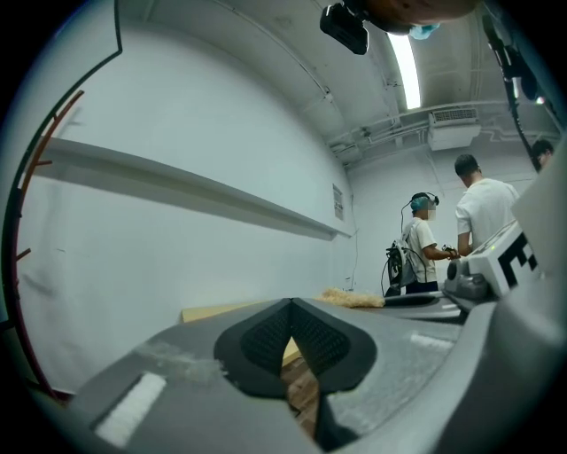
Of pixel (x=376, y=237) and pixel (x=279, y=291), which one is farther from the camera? pixel (x=376, y=237)
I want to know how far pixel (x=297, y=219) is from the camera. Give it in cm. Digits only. 134.4
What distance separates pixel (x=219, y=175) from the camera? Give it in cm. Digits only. 67.5
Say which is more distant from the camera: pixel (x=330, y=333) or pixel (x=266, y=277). pixel (x=266, y=277)
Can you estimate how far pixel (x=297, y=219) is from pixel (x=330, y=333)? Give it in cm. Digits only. 129.5
